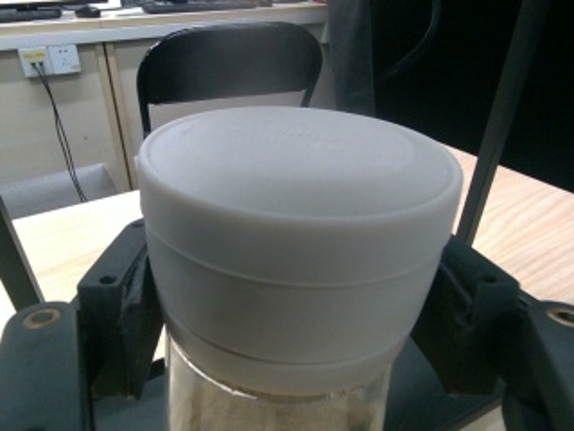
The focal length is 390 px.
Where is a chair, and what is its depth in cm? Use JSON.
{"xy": [230, 61], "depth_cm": 94.5}
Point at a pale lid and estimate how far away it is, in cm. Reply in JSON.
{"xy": [298, 234], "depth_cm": 5.1}
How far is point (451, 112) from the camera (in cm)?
137.4
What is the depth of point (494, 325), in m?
0.07
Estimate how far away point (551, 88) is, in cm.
105.6
